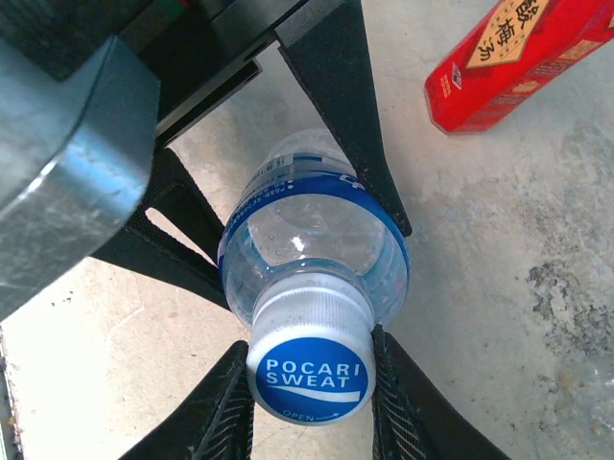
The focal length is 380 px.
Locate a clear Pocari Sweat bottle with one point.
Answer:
(312, 230)

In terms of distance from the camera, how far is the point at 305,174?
0.374 feet

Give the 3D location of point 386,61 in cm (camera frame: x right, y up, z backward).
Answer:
(7.1, 14.9, -33.6)

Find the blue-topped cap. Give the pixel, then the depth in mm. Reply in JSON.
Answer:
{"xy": [308, 379], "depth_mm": 83}

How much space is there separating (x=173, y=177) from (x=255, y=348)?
0.291 ft

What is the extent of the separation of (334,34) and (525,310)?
0.307 metres

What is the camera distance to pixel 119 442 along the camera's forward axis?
222 mm

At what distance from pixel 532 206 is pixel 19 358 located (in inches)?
15.88

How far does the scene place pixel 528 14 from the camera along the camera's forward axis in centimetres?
23.0

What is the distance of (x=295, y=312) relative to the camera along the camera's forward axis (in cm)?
8.4

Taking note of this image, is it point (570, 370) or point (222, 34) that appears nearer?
point (222, 34)

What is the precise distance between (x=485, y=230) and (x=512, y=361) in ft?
0.351

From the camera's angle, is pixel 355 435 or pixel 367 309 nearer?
pixel 367 309

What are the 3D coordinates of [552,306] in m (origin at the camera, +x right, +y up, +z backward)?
(0.208, -0.067, -0.316)

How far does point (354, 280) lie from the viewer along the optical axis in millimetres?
100

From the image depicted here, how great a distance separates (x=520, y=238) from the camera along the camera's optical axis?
32.5 cm

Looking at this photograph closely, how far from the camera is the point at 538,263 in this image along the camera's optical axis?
32.3cm

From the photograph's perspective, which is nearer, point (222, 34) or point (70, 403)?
point (222, 34)

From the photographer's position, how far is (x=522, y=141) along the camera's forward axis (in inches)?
13.83
